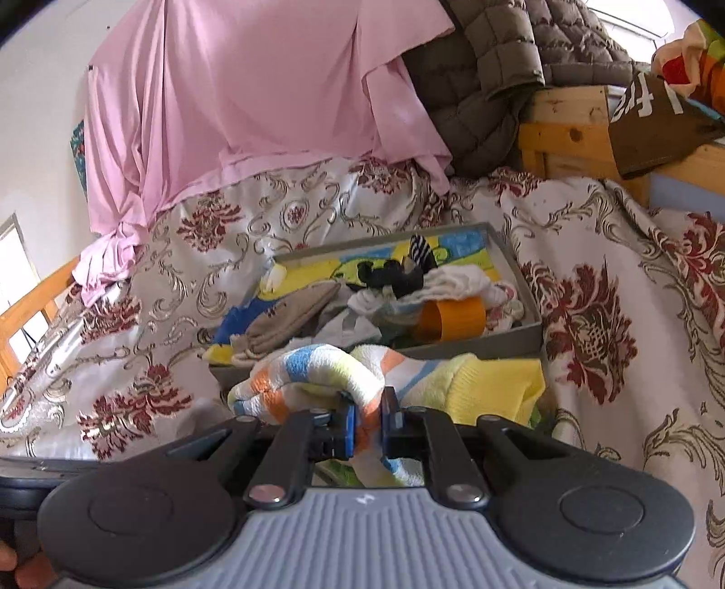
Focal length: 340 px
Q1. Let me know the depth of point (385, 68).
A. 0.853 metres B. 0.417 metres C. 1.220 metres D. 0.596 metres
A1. D. 0.596 metres

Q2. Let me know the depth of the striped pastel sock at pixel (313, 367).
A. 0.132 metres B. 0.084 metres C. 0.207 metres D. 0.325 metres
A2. A. 0.132 metres

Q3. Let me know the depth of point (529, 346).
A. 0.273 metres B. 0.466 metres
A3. A. 0.273 metres

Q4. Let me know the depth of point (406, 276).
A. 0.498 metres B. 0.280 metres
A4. B. 0.280 metres

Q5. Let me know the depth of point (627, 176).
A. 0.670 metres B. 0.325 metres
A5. B. 0.325 metres

